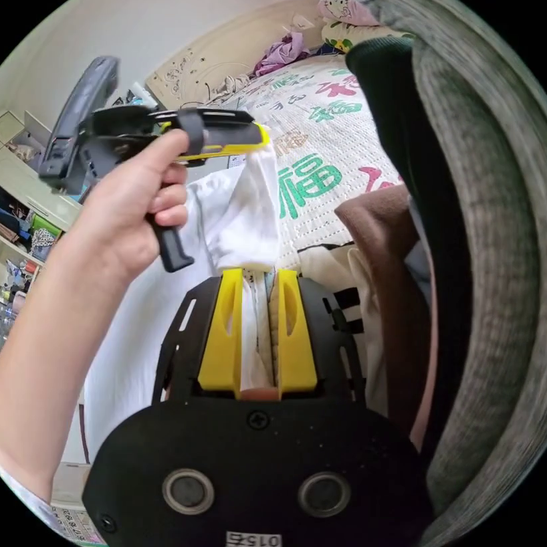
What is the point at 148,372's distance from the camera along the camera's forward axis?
0.212m

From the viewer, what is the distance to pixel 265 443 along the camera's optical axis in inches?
1.47

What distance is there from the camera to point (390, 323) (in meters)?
0.091

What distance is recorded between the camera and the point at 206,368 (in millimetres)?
61

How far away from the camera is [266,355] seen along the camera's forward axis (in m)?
0.165

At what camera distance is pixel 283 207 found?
24.1 centimetres

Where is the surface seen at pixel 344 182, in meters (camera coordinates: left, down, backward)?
(-0.089, -0.113, -0.211)

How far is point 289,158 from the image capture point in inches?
11.22

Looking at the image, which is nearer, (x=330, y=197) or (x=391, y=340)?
(x=391, y=340)

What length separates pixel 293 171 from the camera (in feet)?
0.870

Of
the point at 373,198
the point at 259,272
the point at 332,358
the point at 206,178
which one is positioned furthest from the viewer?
the point at 206,178

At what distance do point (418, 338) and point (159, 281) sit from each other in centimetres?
34.0

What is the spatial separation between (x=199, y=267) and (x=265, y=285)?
10.4cm

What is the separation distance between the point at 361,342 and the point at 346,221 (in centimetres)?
8.2

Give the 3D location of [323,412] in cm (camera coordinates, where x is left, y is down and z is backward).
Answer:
(-1.6, 4.1, -4.6)

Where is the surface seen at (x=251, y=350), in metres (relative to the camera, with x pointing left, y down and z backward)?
(0.021, 0.073, -0.168)

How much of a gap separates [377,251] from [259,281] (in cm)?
13.0

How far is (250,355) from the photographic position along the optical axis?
166 mm

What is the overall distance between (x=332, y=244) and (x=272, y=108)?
55.9 centimetres

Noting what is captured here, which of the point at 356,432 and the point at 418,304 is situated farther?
the point at 418,304

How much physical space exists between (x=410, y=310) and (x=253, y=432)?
0.319 feet

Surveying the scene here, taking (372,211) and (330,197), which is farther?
(330,197)

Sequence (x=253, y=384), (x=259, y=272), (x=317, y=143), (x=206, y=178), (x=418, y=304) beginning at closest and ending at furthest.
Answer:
(x=418, y=304) → (x=253, y=384) → (x=259, y=272) → (x=317, y=143) → (x=206, y=178)
